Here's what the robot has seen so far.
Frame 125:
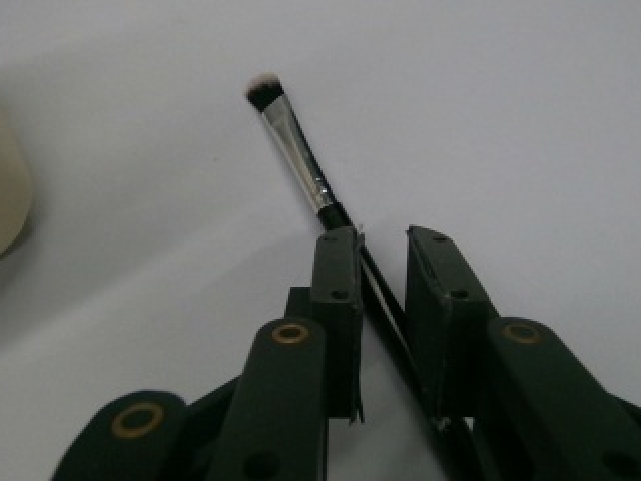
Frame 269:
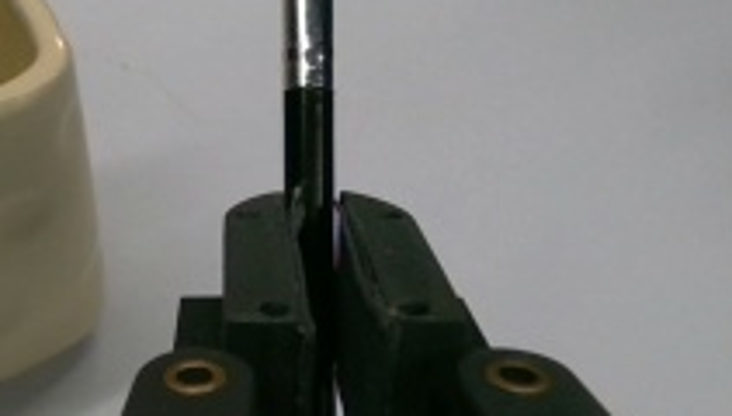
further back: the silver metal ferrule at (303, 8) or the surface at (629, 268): The surface at (629, 268)
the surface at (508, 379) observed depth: 74 mm
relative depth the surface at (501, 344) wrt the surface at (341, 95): -65 mm
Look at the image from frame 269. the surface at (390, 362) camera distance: 77 mm
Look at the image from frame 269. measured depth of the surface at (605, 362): 261 mm
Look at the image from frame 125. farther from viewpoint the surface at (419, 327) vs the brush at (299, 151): The brush at (299, 151)
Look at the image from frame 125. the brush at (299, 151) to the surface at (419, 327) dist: 66 mm
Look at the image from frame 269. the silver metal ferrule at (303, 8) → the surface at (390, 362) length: 43 mm
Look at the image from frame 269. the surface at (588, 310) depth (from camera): 274 mm
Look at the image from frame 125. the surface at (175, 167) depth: 126 mm
